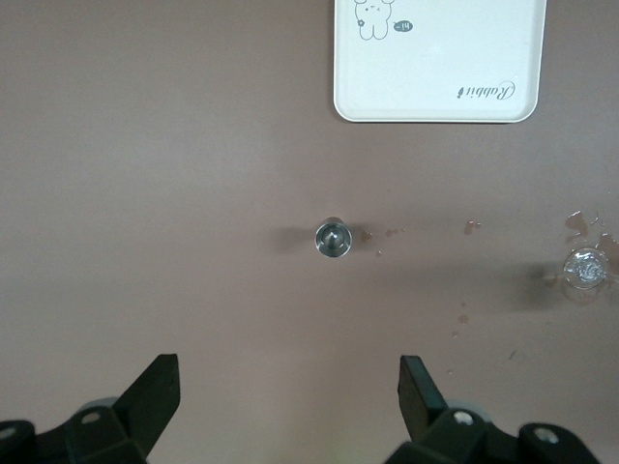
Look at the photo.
am I lined up on the shiny metal jigger cup at (334, 237) to within 20 millimetres
Write 1 for yes and 0 for no.
0
Give me the range from the camera to the shiny metal jigger cup at (334, 237). Write numbers in words.
Five hundred forty-four millimetres.
